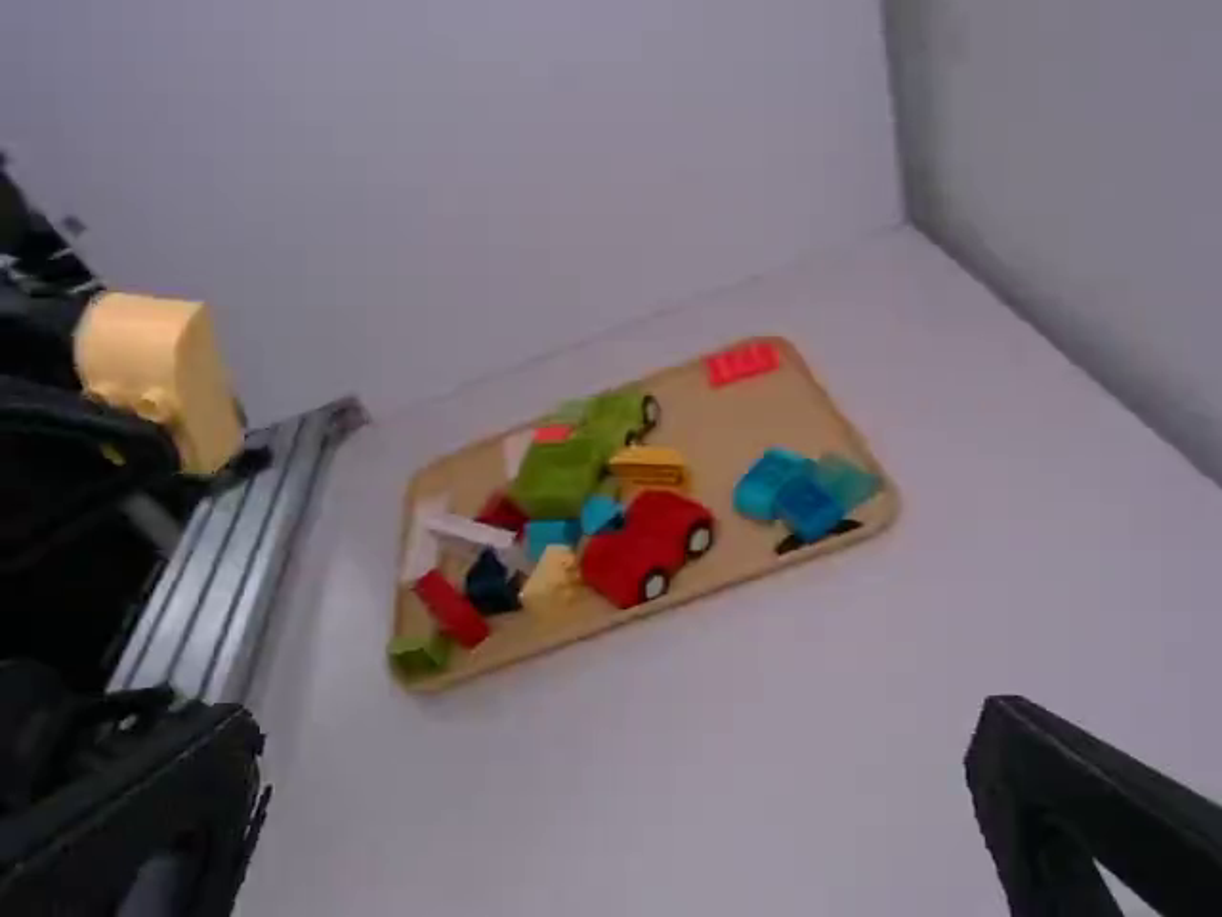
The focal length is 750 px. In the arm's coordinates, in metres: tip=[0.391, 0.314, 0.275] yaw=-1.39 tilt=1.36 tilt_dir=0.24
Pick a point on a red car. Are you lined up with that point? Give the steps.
Red car: at (648, 547)
Where the gripper would land, going straight down: below the image
Offset right in the image ≈ -0.065 m
Offset up in the image ≈ 0.319 m
Image right, in the arm's axes = (cos(yaw), sin(yaw)) = (cos(-1.39), sin(-1.39)) = (0.180, -0.984)
Image up, in the arm's axes = (-sin(yaw), cos(yaw)) = (0.984, 0.180)
Move = offset right × image right + offset up × image up = -0.065 × (0.180, -0.984) + 0.319 × (0.984, 0.180) = (0.302, 0.121) m
New position = tip + move = (0.391, 0.314) + (0.302, 0.121) = (0.693, 0.435) m
Length of the move = √(0.302² + 0.121²) = 0.325 m
Lined up (within 0.02 m)? 0.325 ≥ 0.02, so no
